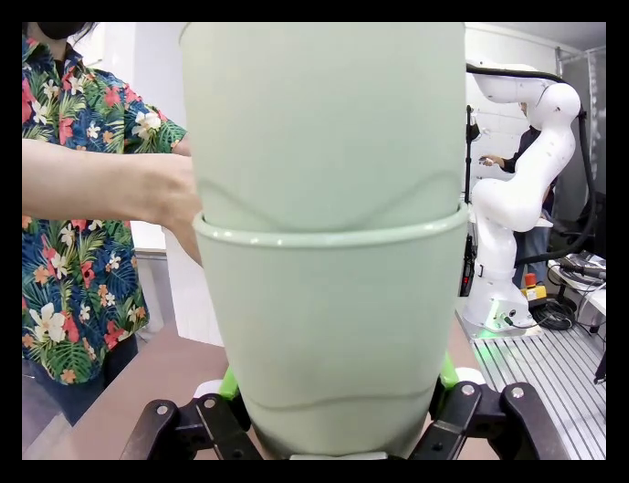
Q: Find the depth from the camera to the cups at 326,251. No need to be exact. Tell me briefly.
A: Its depth is about 0.06 meters.
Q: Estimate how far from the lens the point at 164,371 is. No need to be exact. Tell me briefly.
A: It's roughly 0.49 meters from the lens.
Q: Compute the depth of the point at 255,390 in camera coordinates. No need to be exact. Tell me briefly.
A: I'd estimate 0.09 meters.
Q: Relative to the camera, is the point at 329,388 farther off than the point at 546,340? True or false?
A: False
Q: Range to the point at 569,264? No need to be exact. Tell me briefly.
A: Estimated at 0.93 meters.
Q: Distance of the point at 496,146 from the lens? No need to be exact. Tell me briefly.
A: Close to 3.23 meters.
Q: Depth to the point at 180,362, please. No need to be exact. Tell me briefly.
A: Close to 0.52 meters.
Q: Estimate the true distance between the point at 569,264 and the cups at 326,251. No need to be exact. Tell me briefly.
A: It's about 1.25 meters.
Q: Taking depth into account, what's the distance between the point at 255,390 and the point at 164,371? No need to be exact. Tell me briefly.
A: They're about 0.50 meters apart.
